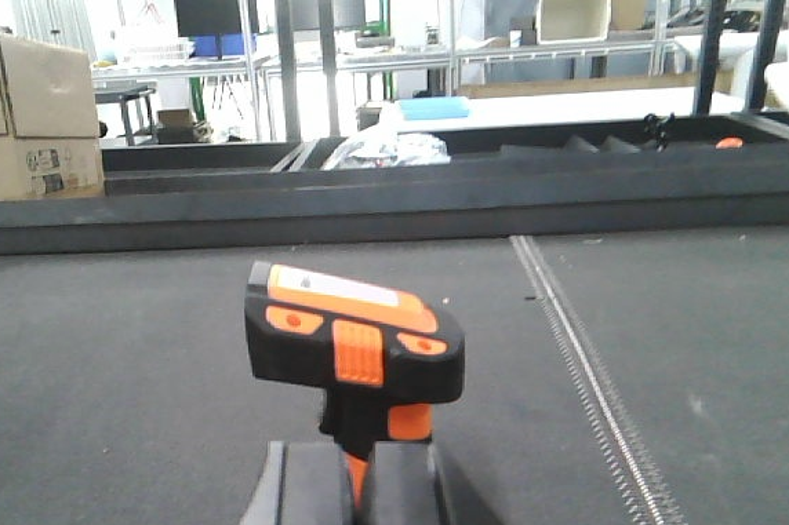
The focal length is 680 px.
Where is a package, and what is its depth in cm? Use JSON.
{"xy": [6, 110], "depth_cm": 92.9}
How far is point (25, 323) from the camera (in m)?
0.751
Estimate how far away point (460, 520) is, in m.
0.098
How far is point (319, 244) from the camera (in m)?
0.938
